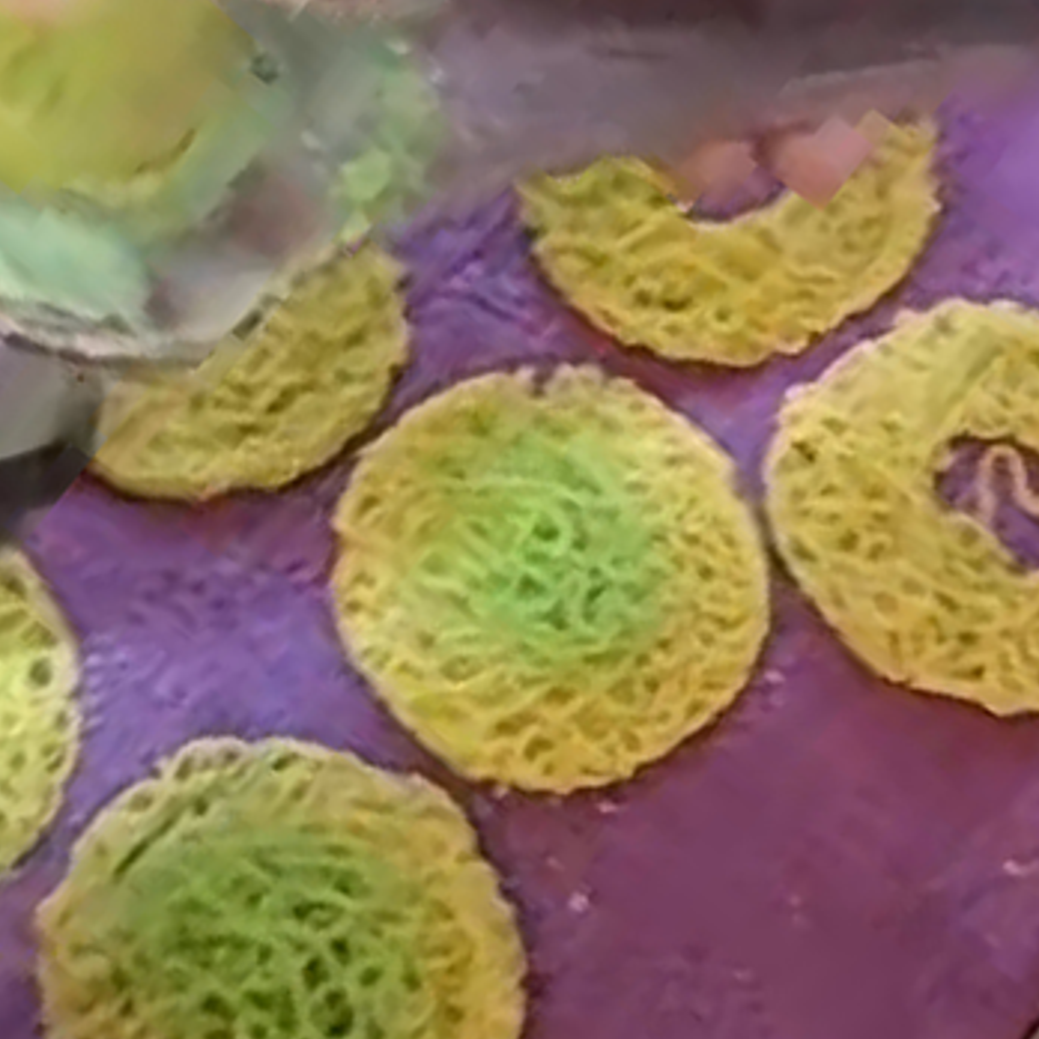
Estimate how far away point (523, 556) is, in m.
0.367
